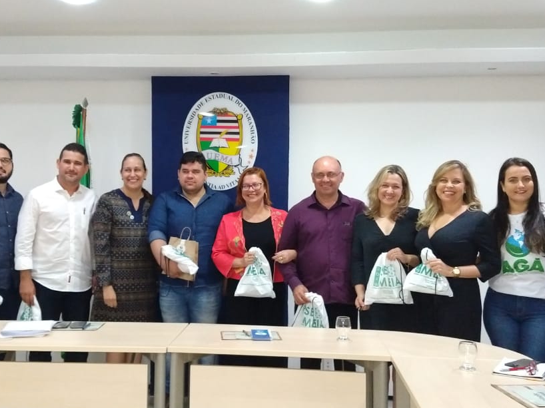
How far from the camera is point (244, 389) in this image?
2.57 meters

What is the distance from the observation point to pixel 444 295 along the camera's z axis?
316 centimetres

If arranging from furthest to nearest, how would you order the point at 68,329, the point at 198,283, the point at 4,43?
the point at 4,43 → the point at 198,283 → the point at 68,329

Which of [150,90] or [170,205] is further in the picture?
[150,90]

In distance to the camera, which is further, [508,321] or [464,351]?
[508,321]

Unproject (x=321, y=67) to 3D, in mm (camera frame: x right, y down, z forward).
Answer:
(344, -973, 4204)

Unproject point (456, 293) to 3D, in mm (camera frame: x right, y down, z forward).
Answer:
(972, 477, 3141)

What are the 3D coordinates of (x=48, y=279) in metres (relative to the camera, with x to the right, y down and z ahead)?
(-1.43, 0.48, 3.60)

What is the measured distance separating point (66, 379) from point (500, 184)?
2482mm

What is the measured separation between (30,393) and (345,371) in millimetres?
1441

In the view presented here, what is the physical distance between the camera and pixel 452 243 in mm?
3144

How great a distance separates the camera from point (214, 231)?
12.1 ft

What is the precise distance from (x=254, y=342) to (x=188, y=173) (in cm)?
140

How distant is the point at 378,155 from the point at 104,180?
2174 mm

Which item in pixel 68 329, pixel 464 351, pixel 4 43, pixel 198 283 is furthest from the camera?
pixel 4 43

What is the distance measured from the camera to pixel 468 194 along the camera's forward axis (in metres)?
3.25

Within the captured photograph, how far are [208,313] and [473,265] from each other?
1600 millimetres

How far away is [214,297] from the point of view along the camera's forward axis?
3.66m

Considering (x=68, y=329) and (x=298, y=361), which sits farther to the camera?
(x=298, y=361)

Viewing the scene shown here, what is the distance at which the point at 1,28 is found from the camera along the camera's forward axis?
413 cm

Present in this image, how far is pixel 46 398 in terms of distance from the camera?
2581 millimetres

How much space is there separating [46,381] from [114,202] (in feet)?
4.58

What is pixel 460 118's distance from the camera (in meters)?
4.51
